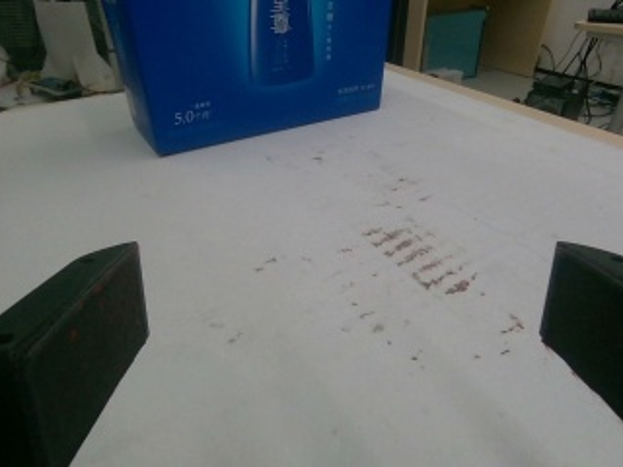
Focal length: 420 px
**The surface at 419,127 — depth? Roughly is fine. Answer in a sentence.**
The surface at 419,127 has a depth from the camera of 48 cm.

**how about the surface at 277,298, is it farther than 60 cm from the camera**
nope

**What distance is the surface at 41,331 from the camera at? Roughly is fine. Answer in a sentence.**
The range from the camera to the surface at 41,331 is 6 cm.

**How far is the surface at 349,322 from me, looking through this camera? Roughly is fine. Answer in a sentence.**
The z-distance from the camera to the surface at 349,322 is 23 cm.

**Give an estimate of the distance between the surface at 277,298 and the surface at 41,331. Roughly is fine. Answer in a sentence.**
The Euclidean distance from the surface at 277,298 to the surface at 41,331 measures 19 cm.

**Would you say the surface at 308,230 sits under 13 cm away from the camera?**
nope

